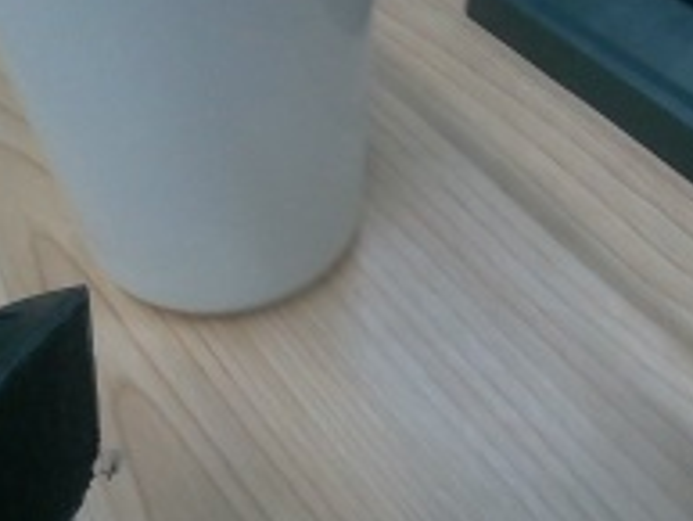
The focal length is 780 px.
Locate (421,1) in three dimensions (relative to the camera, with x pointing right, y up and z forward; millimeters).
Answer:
(23, 80, 246)

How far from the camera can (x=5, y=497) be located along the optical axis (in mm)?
70

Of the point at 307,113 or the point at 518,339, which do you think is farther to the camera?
the point at 518,339

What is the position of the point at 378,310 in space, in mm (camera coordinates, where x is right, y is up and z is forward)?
(7, -11, 170)

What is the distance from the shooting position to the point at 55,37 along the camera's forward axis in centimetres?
11.8

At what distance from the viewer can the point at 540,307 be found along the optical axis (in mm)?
170

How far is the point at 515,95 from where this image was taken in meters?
0.217

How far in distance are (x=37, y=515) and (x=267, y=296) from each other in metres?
0.091

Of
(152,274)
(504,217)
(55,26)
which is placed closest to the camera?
(55,26)

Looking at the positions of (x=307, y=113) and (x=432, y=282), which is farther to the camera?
(x=432, y=282)

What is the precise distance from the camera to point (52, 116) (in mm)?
134

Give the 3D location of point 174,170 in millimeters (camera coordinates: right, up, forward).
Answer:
(-30, 15, 136)

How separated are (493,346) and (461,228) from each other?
0.034m

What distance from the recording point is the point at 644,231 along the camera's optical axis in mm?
184

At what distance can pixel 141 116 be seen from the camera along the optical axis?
0.416ft

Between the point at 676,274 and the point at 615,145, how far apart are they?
0.043 metres

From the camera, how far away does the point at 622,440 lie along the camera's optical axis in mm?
150

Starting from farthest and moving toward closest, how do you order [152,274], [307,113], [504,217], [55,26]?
[504,217] > [152,274] > [307,113] > [55,26]

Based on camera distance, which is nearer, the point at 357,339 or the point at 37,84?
the point at 37,84

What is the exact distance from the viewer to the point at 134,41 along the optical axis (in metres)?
0.116

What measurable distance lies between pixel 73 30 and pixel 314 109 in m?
0.042
